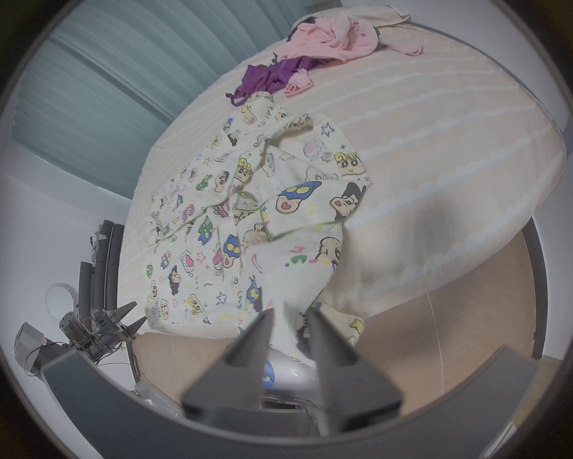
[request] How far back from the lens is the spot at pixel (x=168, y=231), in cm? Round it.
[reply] 34
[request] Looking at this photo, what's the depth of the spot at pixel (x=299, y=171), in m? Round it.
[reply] 0.20
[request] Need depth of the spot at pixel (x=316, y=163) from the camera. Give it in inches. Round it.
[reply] 8
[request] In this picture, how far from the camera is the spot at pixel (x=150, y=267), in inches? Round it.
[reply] 14
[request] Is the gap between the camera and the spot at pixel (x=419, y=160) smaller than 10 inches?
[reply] yes
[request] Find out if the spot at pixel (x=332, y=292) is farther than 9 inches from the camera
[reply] no
